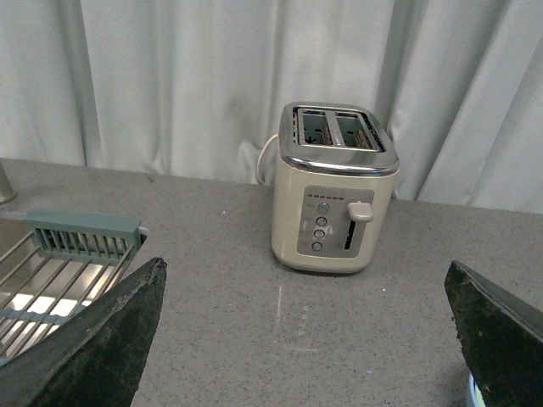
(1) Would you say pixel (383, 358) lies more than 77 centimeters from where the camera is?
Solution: no
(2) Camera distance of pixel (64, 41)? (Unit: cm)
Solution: 58.2 centimeters
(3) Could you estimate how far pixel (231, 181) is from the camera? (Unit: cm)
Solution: 69.7 centimeters
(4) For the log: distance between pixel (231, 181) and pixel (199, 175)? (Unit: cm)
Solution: 6.5 centimeters
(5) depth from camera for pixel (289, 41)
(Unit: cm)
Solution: 53.8 centimeters
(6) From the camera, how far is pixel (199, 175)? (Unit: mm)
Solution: 690 millimeters
